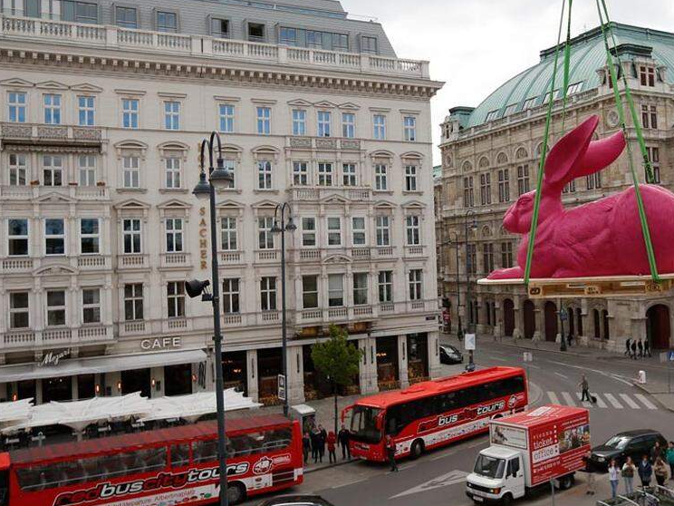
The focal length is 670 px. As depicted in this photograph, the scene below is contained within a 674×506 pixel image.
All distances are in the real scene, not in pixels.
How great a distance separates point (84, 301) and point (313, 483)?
17229 millimetres

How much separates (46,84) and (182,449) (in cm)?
2295

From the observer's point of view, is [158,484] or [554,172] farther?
[158,484]

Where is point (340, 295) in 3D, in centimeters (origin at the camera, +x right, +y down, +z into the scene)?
(22, 266, 4214)

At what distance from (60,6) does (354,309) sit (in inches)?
971

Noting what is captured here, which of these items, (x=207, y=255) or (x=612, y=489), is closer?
(x=612, y=489)

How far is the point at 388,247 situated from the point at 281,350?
9.53 meters

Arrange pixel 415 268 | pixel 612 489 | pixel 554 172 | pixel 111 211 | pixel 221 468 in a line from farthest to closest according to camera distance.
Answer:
pixel 415 268
pixel 111 211
pixel 612 489
pixel 221 468
pixel 554 172

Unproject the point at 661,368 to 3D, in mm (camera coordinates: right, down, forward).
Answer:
(23898, 8497, 48338)

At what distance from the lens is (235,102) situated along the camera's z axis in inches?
1603

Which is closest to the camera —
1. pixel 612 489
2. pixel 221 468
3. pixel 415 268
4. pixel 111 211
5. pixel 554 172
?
pixel 554 172

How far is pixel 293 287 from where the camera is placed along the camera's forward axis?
1609 inches

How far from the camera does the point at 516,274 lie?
35.8 feet

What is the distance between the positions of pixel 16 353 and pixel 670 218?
3315cm

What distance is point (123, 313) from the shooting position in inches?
1473

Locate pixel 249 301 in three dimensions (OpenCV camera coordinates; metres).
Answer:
(-5.15, 2.89, 40.04)

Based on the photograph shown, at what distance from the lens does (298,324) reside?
132ft

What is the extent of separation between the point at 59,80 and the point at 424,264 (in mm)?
24152

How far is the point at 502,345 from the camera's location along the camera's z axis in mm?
63440

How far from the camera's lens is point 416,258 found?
4447 cm

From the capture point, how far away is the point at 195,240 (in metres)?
39.2

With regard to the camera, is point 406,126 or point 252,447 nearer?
point 252,447

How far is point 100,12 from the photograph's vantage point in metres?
41.3
